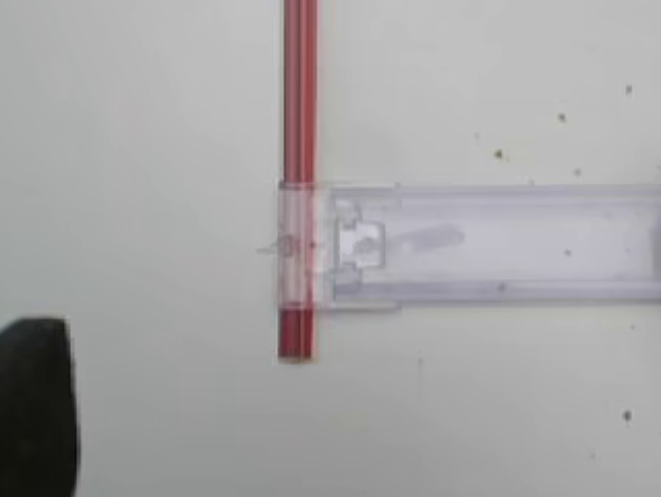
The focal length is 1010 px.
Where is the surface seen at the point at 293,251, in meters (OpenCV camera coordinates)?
(-0.011, 0.001, 0.312)

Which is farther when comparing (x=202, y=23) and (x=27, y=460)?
(x=202, y=23)

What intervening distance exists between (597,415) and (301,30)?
0.149m

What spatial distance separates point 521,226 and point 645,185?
0.132ft

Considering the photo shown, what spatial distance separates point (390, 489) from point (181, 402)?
68 millimetres

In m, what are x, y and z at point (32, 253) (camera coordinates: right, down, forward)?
(-0.092, 0.001, 0.321)

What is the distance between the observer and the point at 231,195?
31.7 cm

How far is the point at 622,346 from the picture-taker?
0.306 m

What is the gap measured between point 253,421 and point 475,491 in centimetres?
6.9

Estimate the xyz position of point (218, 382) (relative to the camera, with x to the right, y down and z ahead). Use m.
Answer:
(-0.034, 0.040, 0.314)

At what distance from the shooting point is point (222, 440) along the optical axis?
0.313 metres

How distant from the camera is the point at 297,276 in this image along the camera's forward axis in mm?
312

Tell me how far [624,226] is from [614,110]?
3.6 cm

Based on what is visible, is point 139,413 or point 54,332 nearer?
point 54,332

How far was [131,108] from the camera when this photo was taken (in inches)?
12.63

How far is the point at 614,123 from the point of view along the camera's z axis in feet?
1.016

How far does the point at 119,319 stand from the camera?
317 mm

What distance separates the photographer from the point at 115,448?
12.40 inches

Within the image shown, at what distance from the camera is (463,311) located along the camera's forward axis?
1.017ft

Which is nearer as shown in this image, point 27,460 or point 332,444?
point 27,460

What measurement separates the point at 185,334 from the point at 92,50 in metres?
0.095
